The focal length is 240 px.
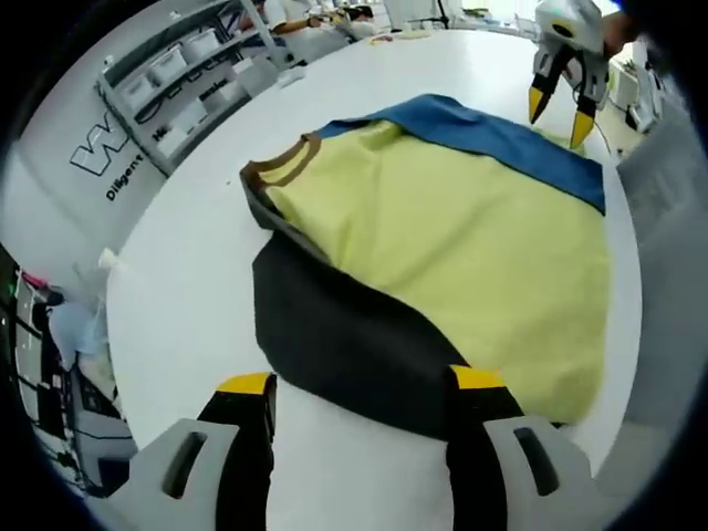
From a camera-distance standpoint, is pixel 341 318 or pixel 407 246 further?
pixel 407 246

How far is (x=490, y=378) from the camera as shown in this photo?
8.3 centimetres

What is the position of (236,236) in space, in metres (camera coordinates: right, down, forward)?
(-0.155, -0.037, 0.268)

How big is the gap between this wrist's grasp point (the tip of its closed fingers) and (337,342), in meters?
0.025

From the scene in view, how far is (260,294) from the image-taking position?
188 mm

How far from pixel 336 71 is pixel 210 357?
86.5cm

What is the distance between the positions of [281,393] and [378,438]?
3.24 inches

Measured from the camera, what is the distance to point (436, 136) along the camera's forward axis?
244 mm

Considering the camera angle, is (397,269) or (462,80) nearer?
(397,269)

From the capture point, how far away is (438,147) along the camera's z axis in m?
0.240

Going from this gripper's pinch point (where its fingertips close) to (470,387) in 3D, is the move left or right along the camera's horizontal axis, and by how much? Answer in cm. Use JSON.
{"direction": "right", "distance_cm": 4.9}

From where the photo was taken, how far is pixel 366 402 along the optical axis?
0.129 metres

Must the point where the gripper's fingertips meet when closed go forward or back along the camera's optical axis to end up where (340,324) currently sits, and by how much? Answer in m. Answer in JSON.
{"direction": "forward", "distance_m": 0.026}

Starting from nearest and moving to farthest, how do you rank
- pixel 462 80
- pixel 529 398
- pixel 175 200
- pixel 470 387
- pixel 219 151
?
pixel 470 387
pixel 529 398
pixel 462 80
pixel 175 200
pixel 219 151

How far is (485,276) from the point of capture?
156mm

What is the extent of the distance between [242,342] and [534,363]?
237 mm

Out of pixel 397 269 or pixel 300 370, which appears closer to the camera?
pixel 300 370

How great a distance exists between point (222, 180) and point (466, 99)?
463 millimetres

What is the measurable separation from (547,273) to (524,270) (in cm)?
2.1

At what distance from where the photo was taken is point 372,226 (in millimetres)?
205

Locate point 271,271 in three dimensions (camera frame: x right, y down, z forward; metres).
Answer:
(-0.073, 0.006, 0.189)

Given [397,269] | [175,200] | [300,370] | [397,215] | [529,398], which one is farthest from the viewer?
[175,200]

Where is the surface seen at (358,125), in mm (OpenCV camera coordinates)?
(1, -201, 297)

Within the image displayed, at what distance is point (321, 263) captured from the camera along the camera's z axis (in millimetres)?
169

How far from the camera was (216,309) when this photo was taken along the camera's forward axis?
220 millimetres

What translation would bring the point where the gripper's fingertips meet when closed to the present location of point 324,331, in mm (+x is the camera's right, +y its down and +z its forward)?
(-20, -6, 28)

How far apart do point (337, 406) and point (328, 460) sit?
45mm
